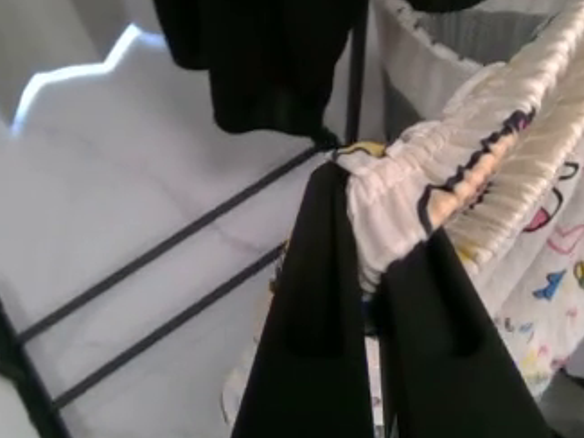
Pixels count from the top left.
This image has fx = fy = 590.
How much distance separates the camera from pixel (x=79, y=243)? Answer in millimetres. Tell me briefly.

Maybe 1133 millimeters.

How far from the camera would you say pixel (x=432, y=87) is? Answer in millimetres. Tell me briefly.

About 779 millimeters.

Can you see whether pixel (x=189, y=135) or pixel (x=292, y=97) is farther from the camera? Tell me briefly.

Pixel (x=189, y=135) is further.

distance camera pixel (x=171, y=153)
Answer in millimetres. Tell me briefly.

Roughly 1219 millimeters from the viewpoint.

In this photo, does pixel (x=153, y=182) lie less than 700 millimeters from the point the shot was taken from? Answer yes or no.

no

